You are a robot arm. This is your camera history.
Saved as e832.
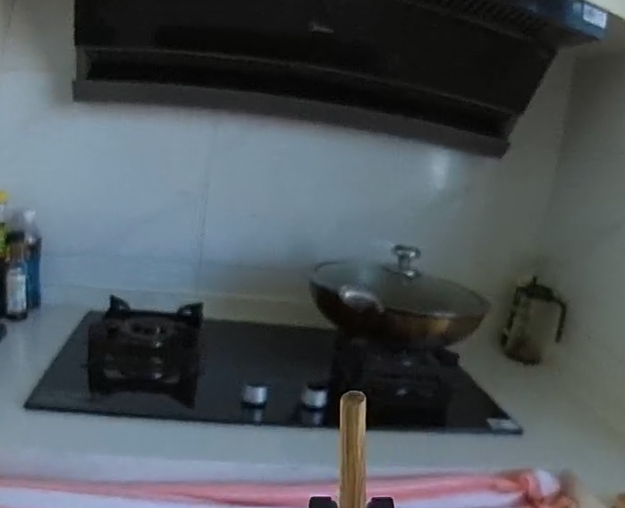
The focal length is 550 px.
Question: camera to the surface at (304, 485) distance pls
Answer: about 61.7 centimetres

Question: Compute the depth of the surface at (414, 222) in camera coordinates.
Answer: about 120.4 centimetres

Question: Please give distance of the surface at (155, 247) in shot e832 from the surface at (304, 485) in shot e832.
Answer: about 66.7 centimetres

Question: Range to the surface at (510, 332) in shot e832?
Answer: about 118.6 centimetres

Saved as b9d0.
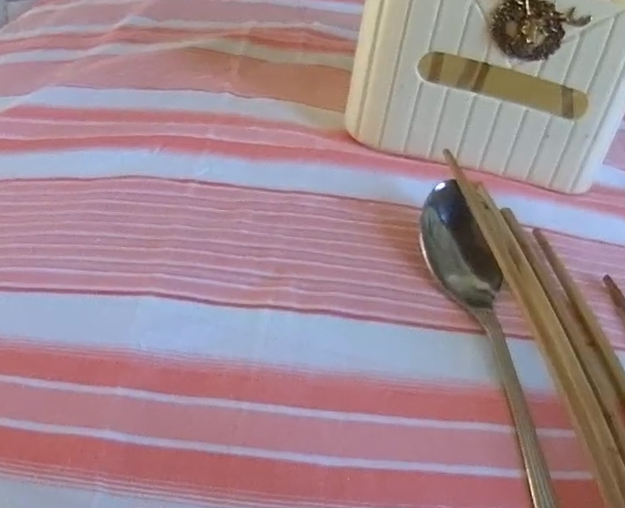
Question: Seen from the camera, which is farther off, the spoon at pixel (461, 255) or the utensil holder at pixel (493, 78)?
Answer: the utensil holder

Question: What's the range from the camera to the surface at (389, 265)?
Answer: about 23.1 centimetres

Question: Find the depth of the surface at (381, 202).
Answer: about 26.8 centimetres

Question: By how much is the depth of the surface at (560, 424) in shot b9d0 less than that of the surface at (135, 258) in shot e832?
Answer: 94.8 centimetres

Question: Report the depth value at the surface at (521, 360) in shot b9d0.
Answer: about 19.7 centimetres

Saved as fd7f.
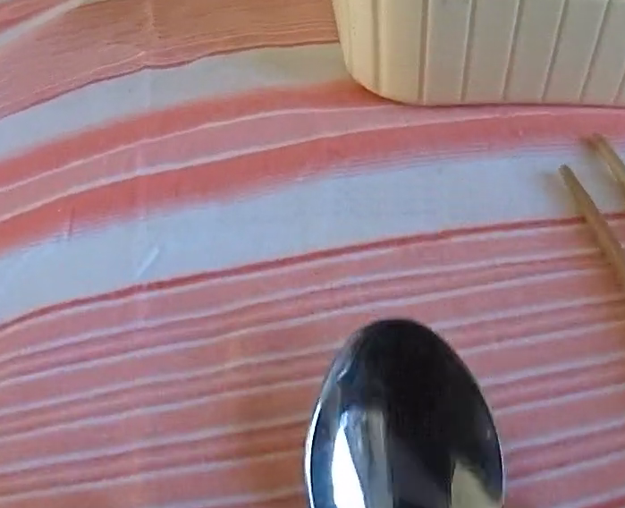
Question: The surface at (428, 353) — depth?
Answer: about 10.3 centimetres

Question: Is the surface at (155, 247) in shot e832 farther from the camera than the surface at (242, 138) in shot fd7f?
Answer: yes

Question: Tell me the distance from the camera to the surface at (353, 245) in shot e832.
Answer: about 119.4 centimetres

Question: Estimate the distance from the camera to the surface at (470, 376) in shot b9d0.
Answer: about 18.9 centimetres

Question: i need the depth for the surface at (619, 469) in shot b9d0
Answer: about 15.8 centimetres

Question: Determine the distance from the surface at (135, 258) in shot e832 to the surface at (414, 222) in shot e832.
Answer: about 60.1 centimetres

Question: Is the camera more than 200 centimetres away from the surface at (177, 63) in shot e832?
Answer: no

